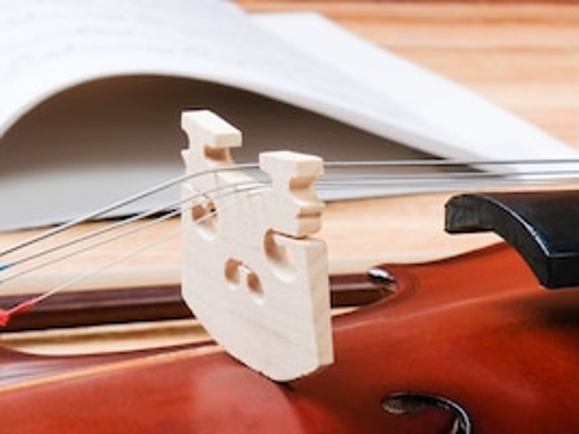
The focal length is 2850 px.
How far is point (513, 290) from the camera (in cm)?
40.4
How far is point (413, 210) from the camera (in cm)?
52.1
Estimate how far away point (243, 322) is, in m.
0.366
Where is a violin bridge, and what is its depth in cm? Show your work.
Pixel: (256, 253)
Edges: (212, 113), (292, 378)
Size in the image = √((292 - 212)² + (378 - 113)²) = 277 px
True size ≈ 3.5 cm
Distance = focal length × true size / size in the image = 2850 × 3.5 / 277 = 36.0 cm
